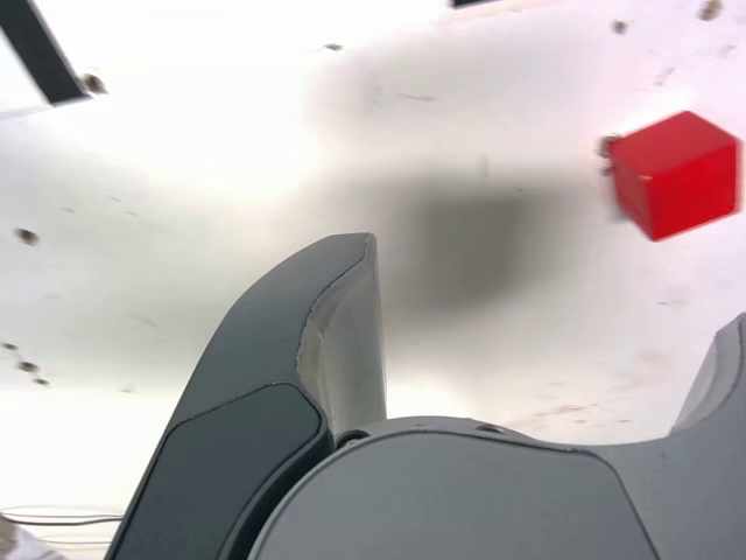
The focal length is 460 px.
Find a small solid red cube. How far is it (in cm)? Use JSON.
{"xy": [674, 168], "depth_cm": 19.8}
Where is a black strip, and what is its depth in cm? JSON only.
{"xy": [21, 23], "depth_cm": 19.0}
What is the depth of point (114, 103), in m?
0.211
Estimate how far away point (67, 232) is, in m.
0.253
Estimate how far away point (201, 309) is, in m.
0.292
